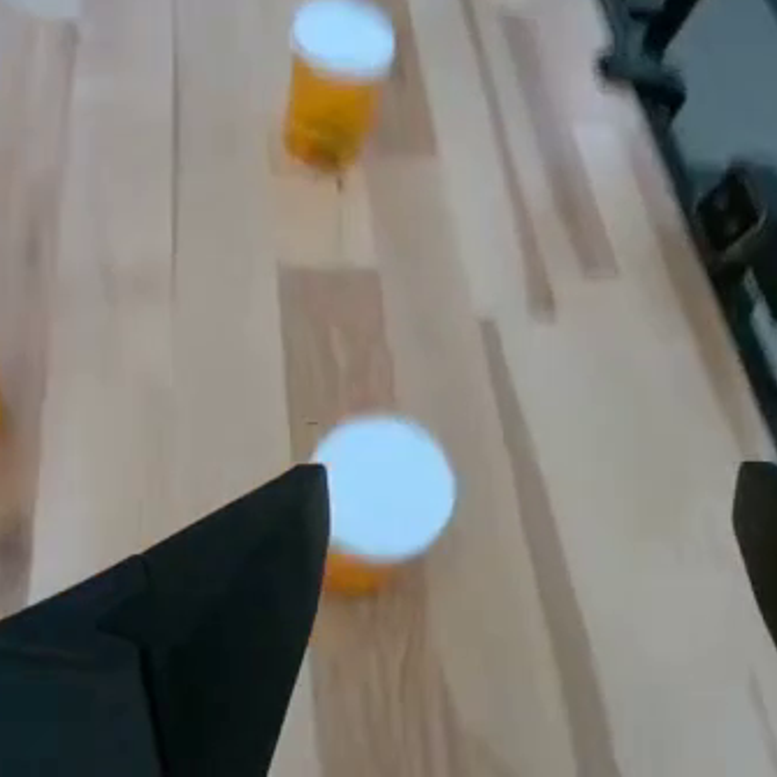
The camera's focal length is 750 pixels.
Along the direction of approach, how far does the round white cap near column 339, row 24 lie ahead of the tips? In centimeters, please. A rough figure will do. 26 centimeters.
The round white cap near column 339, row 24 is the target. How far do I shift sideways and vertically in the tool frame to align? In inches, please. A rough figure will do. 3 inches to the left, then 3 inches up.
